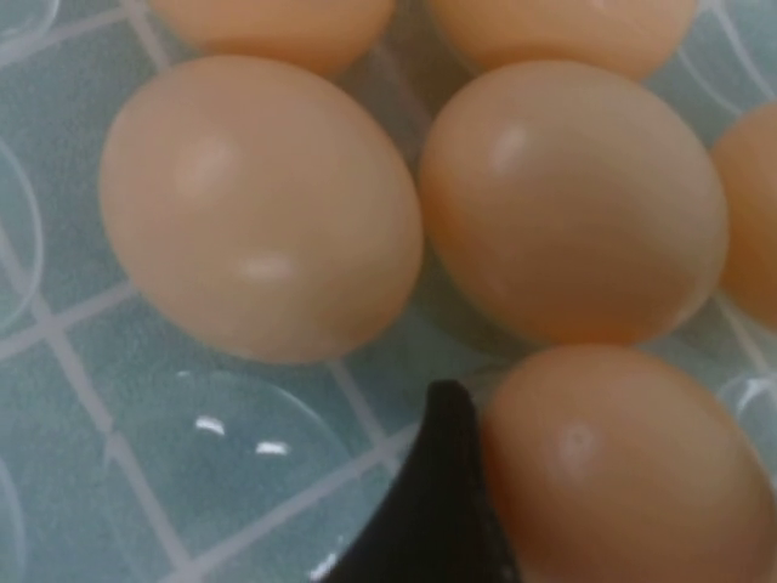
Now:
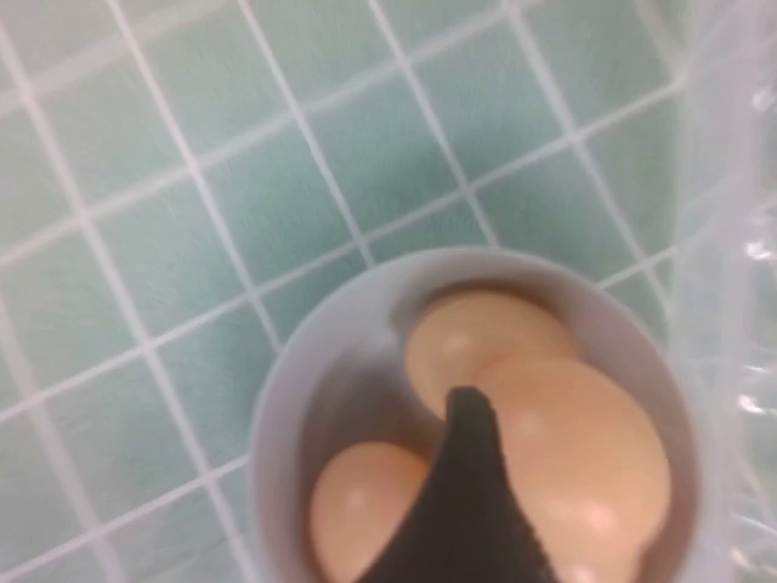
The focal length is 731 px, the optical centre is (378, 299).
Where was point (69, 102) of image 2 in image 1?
out of view
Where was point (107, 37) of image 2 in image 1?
out of view
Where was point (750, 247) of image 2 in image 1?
out of view
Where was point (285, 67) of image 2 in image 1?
out of view
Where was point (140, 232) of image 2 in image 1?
out of view
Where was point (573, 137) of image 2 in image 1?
out of view
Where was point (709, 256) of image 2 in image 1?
out of view
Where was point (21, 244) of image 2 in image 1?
out of view
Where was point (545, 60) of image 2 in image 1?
out of view
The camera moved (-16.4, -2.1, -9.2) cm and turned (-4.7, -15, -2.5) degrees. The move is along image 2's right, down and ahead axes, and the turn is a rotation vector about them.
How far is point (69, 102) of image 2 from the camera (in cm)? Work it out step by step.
Same point in image 1: out of view, so can't triangulate
Estimated depth ~ 24.5 cm
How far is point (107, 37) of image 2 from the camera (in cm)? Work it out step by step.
Same point in image 1: out of view, so can't triangulate
Estimated depth ~ 24.6 cm
